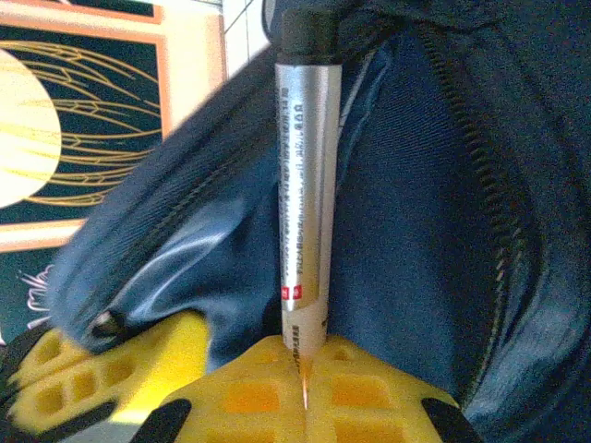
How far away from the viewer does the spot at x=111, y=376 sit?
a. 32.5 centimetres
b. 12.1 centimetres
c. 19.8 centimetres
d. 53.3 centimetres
b

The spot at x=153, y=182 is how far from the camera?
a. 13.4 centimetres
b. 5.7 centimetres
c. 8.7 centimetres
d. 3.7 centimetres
c

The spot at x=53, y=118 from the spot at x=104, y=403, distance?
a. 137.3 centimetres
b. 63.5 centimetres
b

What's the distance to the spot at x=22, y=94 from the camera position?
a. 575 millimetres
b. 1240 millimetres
a

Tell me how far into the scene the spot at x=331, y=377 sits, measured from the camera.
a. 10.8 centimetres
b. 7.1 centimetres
b

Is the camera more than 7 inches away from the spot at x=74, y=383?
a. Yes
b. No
b

